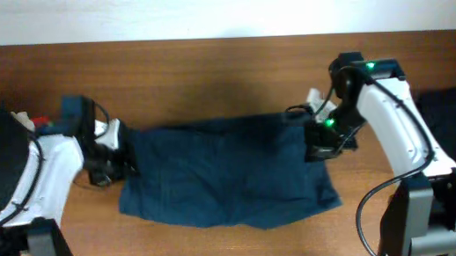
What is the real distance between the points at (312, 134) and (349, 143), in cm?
8.0
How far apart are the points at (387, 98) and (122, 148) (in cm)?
48.5
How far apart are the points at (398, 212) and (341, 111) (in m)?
0.254
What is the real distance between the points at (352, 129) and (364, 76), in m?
0.142
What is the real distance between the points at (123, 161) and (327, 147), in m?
0.387
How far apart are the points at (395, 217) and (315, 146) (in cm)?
25.1
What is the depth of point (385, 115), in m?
0.563
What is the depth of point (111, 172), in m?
0.763
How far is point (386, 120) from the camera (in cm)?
56.0
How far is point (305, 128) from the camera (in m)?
0.766
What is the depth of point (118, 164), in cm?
76.8
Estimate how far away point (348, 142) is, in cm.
77.5
